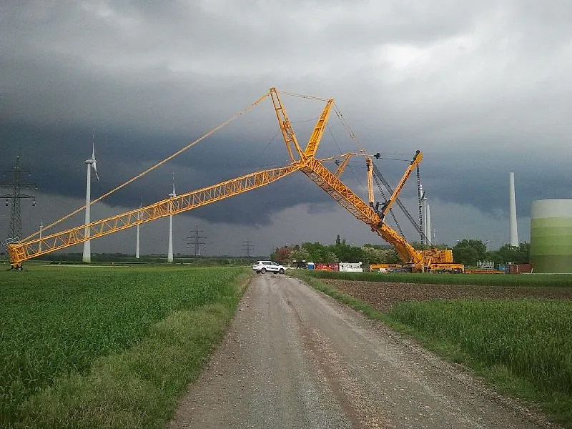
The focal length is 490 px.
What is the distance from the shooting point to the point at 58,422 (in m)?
6.40

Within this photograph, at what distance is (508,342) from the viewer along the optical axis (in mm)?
12406

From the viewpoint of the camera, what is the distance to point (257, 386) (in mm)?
9812

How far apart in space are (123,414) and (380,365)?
6845mm

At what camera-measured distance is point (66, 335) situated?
35.7 ft

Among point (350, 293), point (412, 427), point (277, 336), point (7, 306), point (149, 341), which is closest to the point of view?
point (412, 427)

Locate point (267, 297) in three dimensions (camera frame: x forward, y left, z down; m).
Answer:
(32.22, 1.23, 5.38)

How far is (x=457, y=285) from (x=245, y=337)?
1598 inches

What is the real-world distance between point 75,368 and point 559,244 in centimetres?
7459

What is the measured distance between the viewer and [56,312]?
17.1 m

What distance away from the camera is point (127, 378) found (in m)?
8.38

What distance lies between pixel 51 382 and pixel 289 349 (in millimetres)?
7284

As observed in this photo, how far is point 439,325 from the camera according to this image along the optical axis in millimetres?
16922

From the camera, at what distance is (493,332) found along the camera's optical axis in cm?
1419

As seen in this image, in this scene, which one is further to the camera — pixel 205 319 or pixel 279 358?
pixel 205 319

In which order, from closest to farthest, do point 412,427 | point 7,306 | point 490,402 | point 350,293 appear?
point 412,427
point 490,402
point 7,306
point 350,293

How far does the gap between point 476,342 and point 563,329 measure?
13.5 feet

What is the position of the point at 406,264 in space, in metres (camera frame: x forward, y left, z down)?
(68.81, -16.76, 7.01)

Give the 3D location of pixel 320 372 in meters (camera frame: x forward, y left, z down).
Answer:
(11.02, -0.77, 3.51)

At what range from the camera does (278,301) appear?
96.3 feet

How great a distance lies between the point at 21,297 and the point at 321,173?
3124 centimetres

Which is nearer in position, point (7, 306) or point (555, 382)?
point (555, 382)

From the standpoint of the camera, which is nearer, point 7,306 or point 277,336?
point 277,336
